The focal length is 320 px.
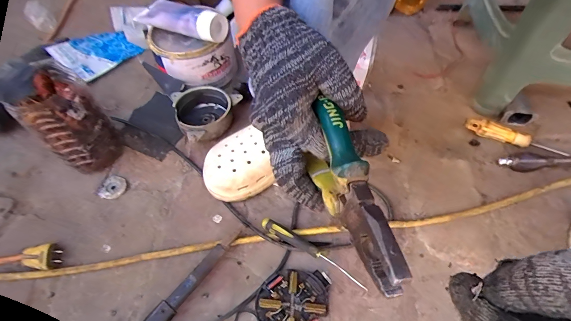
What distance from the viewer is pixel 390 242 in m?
0.184

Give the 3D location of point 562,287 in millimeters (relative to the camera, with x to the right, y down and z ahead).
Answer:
(115, 53, 135)

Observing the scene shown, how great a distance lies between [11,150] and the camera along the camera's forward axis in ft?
1.959

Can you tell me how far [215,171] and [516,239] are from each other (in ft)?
1.432

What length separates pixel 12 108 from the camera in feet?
1.451

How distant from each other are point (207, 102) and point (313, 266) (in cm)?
34.8

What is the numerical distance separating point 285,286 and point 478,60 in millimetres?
578

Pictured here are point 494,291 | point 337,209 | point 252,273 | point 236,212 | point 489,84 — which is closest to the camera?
point 494,291

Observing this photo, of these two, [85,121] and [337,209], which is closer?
[337,209]

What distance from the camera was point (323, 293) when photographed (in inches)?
16.14

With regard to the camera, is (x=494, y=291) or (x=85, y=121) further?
(x=85, y=121)

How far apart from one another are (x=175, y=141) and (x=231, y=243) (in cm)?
22.5

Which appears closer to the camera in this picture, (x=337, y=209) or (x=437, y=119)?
(x=337, y=209)

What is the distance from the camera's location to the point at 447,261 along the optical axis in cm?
43.9

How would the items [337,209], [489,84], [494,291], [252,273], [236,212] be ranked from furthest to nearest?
[489,84]
[236,212]
[252,273]
[337,209]
[494,291]

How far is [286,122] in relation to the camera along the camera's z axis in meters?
0.241

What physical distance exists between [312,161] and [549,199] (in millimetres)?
434

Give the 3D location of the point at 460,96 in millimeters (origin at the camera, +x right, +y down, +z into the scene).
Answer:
(327, -119, 610)

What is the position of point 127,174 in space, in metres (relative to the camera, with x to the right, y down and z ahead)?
(-0.264, 0.024, 0.537)

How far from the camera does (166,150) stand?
0.558 meters

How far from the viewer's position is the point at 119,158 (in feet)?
1.814

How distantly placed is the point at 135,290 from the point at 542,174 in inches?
24.73

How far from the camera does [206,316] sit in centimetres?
40.9
